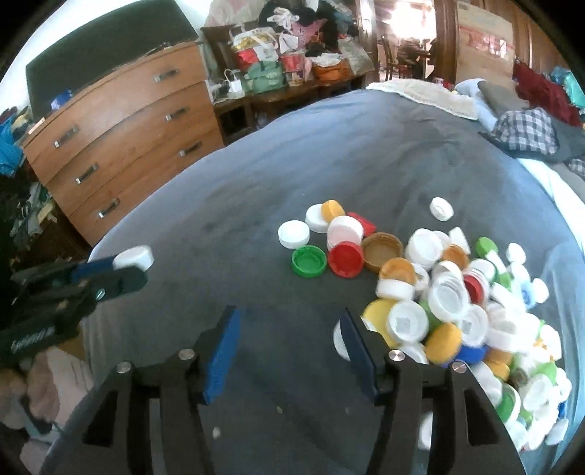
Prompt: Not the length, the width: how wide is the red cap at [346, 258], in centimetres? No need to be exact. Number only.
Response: 3

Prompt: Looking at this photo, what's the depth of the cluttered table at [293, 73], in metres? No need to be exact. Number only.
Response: 1.00

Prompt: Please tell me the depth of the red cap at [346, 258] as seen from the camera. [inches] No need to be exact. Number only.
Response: 7

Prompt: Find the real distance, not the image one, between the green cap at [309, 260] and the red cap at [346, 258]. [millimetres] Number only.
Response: 32

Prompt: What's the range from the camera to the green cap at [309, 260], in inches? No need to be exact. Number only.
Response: 8

